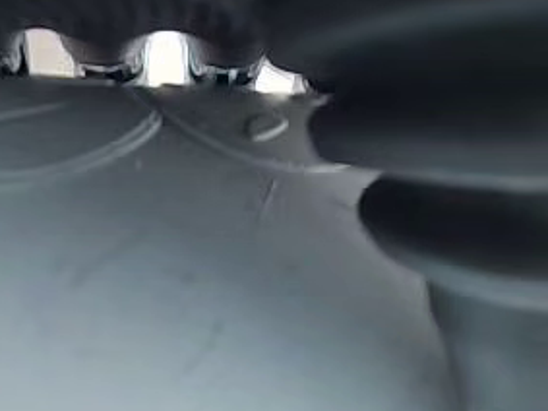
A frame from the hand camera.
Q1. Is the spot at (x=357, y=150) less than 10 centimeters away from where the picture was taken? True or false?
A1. true

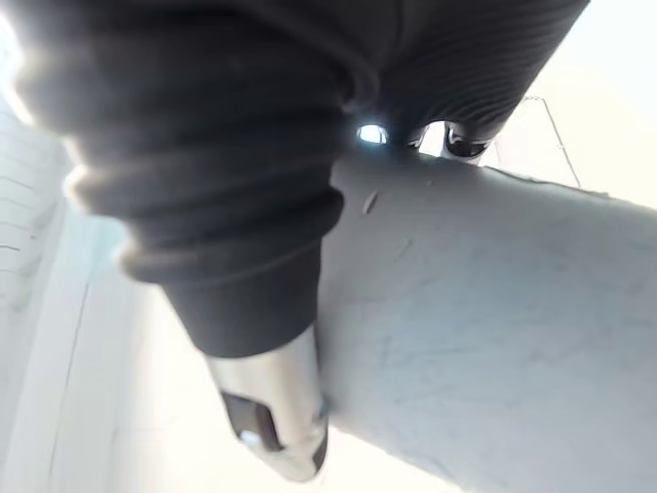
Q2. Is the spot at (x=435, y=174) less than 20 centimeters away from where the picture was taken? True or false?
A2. true

